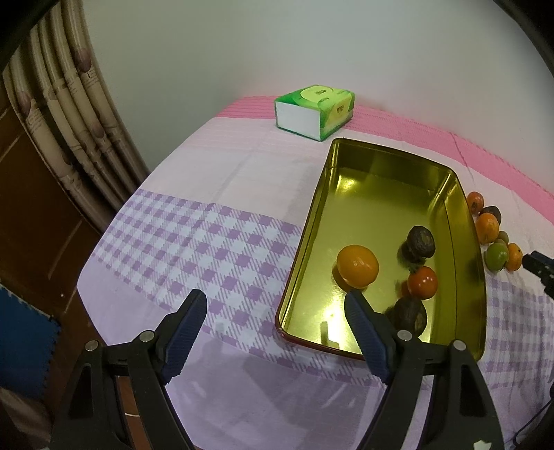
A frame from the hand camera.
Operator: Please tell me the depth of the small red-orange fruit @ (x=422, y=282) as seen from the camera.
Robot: 15 cm
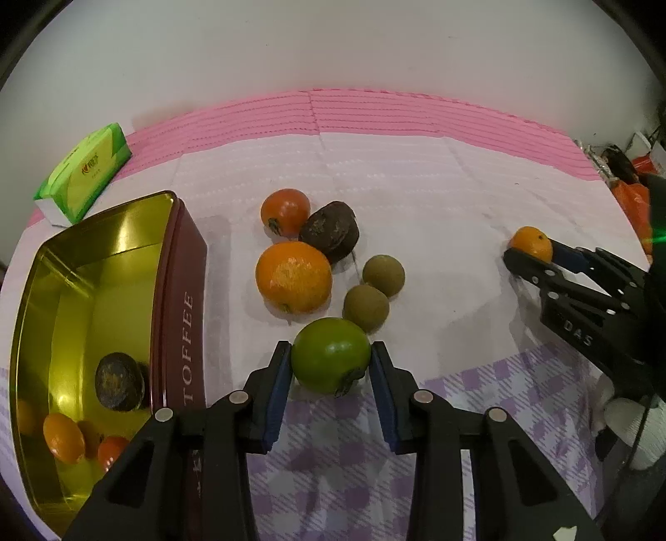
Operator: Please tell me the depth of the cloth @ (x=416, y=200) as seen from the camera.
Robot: 20 cm
